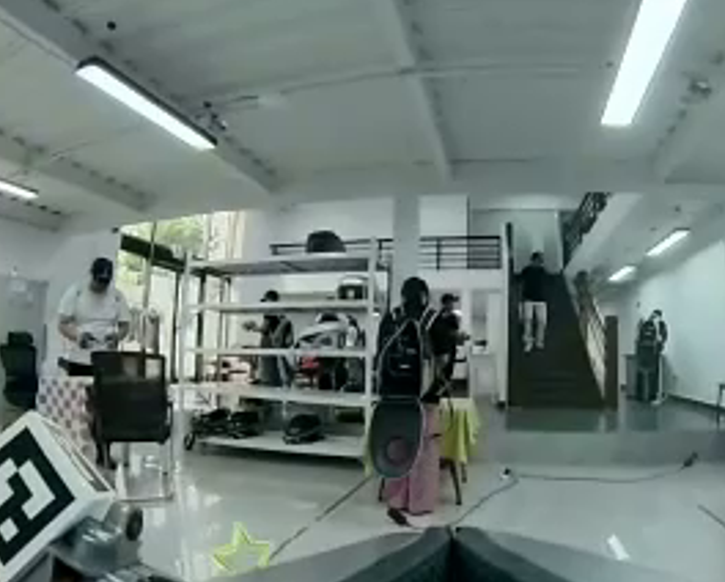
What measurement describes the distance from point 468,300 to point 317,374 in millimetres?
1953

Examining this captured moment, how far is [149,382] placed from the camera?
2.677 meters

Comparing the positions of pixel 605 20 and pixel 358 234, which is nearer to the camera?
pixel 605 20

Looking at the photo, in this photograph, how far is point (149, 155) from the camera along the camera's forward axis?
4.101 metres

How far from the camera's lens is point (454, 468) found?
2.808 m

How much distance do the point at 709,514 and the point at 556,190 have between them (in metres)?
3.099

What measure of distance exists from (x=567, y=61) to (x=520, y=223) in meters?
2.604

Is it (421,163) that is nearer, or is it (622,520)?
(622,520)

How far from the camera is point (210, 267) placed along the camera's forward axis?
14.245 ft

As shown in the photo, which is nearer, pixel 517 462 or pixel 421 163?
pixel 517 462

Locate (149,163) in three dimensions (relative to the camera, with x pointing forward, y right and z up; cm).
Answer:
(428.1, -228.1, 135.4)

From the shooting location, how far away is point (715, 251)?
3838mm

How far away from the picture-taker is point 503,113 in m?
3.106

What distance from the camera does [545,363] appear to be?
448.0cm

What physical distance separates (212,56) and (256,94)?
47.4cm

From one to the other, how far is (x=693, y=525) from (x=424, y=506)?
5.917 ft

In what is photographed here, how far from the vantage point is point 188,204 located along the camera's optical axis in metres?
4.912

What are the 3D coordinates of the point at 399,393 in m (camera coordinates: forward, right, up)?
(2.559, 0.223, -0.650)

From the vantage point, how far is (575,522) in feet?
7.176

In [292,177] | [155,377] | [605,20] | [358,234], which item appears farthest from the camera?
[358,234]

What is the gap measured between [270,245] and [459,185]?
10.049 feet

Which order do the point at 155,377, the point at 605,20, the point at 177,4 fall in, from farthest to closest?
the point at 155,377 → the point at 177,4 → the point at 605,20

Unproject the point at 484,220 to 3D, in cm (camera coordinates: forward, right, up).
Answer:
(492.0, 147.9, 88.1)
